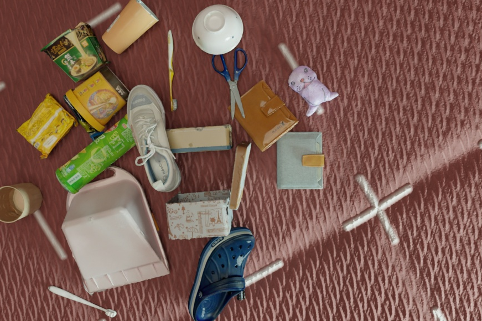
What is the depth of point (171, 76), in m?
1.183
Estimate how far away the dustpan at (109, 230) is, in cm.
121.3
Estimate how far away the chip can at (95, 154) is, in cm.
117.0
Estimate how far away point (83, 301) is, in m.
1.226
